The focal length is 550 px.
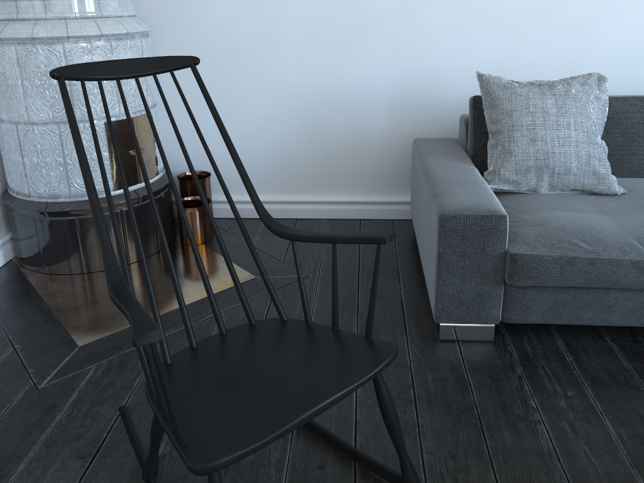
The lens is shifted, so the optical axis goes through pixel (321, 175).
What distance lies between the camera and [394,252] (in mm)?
2607

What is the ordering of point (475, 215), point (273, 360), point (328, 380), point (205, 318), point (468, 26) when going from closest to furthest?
1. point (328, 380)
2. point (273, 360)
3. point (475, 215)
4. point (205, 318)
5. point (468, 26)

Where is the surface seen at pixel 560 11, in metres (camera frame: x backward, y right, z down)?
(-2.64, 1.14, -0.78)

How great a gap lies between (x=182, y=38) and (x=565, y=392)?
7.48 ft

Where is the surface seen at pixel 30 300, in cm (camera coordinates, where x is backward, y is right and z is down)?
(-226, -119, 51)

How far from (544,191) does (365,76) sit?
41.8 inches

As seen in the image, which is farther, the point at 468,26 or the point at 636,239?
the point at 468,26

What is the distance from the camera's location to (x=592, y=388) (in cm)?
168

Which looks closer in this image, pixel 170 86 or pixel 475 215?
pixel 475 215

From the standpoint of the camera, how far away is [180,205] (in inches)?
56.8

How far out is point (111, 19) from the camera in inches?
91.7

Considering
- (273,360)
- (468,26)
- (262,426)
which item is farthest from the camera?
(468,26)

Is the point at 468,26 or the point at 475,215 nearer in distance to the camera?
the point at 475,215

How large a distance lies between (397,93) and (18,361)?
78.4 inches

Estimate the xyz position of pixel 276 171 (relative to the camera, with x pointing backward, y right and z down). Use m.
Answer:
(-2.99, -0.25, -0.02)

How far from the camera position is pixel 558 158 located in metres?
2.12

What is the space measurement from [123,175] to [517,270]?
1.23 m

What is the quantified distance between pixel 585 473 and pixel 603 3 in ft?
6.87

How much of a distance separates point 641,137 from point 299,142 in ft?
5.20

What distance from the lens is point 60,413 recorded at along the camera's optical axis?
1.62 metres

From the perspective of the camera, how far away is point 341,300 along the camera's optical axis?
7.22 ft

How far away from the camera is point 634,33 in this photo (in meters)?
2.65

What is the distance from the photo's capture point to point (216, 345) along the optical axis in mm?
1368
